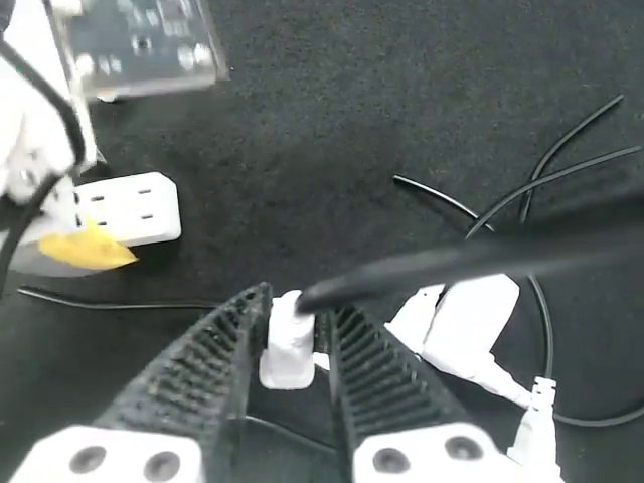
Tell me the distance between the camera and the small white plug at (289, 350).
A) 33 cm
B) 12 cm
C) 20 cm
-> B) 12 cm
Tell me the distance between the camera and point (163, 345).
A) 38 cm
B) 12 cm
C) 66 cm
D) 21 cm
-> D) 21 cm
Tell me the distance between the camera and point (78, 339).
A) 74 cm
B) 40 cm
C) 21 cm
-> C) 21 cm
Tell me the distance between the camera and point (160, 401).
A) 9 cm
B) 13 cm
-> A) 9 cm
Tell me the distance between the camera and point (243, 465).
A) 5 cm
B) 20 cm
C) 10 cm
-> B) 20 cm
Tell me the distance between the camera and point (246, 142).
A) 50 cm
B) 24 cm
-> B) 24 cm
